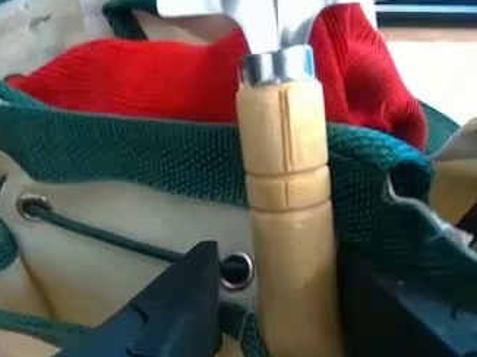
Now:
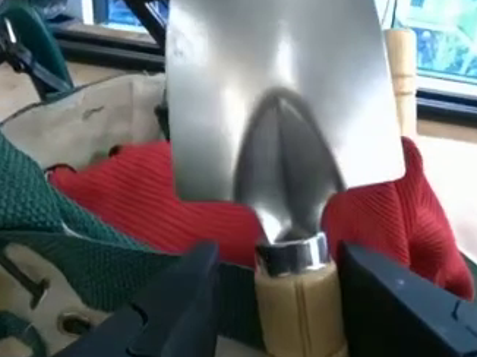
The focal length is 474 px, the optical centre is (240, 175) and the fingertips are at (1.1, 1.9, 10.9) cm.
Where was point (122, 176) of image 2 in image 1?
[68, 72]
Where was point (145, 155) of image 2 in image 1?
[89, 49]
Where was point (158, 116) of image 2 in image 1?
[108, 18]
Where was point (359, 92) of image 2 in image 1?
out of view
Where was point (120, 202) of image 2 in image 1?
[69, 97]
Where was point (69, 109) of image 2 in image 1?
[10, 16]
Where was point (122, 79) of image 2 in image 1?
out of view
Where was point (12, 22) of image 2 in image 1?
out of view
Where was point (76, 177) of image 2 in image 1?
[25, 80]
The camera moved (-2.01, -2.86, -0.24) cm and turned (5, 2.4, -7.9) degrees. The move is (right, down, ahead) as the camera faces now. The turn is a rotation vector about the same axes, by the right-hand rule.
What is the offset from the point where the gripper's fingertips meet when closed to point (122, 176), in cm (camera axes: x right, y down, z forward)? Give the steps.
Match in image 1: (68, 72)
Lens distortion: small
Corrected for the turn = (68, 72) rotated by (-5, -2.4, 7.9) degrees = (61, 89)
Disparity in y = 89 - 176 = -87 px
Pixels from centre = 89 - 175 = -86 px
Depth = (focal length × move down - pixels from centre × move ahead) / disparity = (474 × (-2.86) - (-86) × (-0.24)) / (-87) = (-1355.64 - 20.64) / (-87) = -1376.28 / (-87) = 15.8 cm
Right of the camera = (x - centre x) × depth / focal length = (122 - 240) × 15.8 / 474 = -3.9 cm
Down from the camera = (y - centre y) × depth / focal length = (176 - 175) × 15.8 / 474 = 0.0 cm
From the fingertips = (right, down, depth) - fingertips = (-3.9, 0.0, 15.8) - (1.1, 1.9, 10.9) = (-5.0, -1.9, 4.9) cm
Would the fingertips close on that exact spot? no
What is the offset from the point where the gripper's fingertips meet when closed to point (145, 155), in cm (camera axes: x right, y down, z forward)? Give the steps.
Match in image 1: (89, 49)
Lens distortion: small
Corrected for the turn = (89, 49) rotated by (-5, -2.4, 7.9) degrees = (86, 70)
Disparity in y = 70 - 155 = -85 px
Pixels from centre = 70 - 175 = -105 px
Depth = (focal length × move down - pixels from centre × move ahead) / disparity = (474 × (-2.86) - (-105) × (-0.24)) / (-85) = (-1355.64 - 25.2) / (-85) = -1380.84 / (-85) = 16.2 cm
Right of the camera = (x - centre x) × depth / focal length = (145 - 240) × 16.2 / 474 = -3.2 cm
Down from the camera = (y - centre y) × depth / focal length = (155 - 175) × 16.2 / 474 = -0.7 cm
From the fingertips = (right, down, depth) - fingertips = (-3.2, -0.7, 16.2) - (1.1, 1.9, 10.9) = (-4.3, -2.6, 5.3) cm
Would the fingertips close on that exact spot? no
